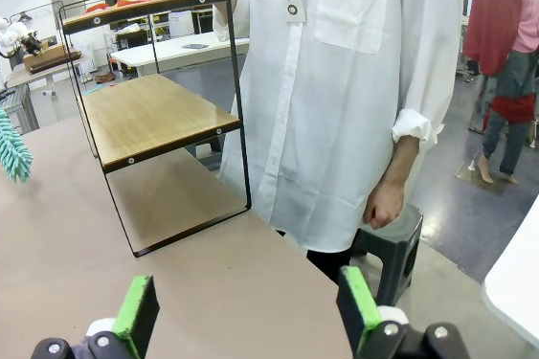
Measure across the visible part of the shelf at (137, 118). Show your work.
Actual span ≈ 19.5 cm
Endpoints: (92, 133), (203, 98)
Span in the image = √((203 - 92)² + (133 - 98)²) = 116 px
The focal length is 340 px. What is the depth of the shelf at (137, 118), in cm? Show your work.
Distance from the camera = focal length × actual span / span in the image = 340 × 19.5 / 116 = 57.2 cm
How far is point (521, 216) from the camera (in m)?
1.496
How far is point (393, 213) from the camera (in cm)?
53.5
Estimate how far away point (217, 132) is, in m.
0.478
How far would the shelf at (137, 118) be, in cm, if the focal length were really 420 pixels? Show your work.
Distance from the camera = focal length × actual span / span in the image = 420 × 19.5 / 116 = 70.6 cm
